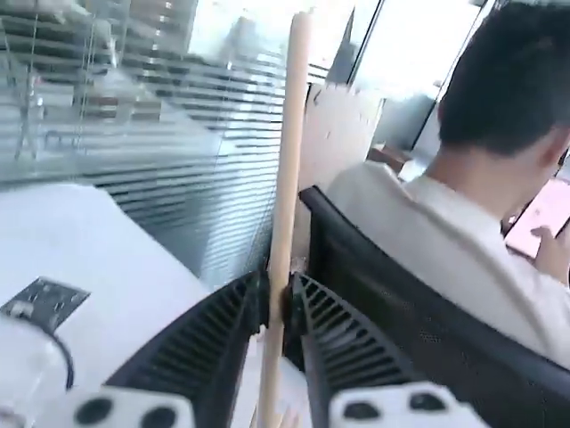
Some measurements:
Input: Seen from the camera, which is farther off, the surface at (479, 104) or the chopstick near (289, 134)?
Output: The surface at (479, 104).
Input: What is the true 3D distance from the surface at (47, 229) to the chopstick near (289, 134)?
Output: 20.1 inches.
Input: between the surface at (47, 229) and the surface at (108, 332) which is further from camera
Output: The surface at (47, 229).
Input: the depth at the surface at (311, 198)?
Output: 21.7 inches.
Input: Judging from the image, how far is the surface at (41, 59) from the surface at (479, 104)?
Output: 24.9 inches.
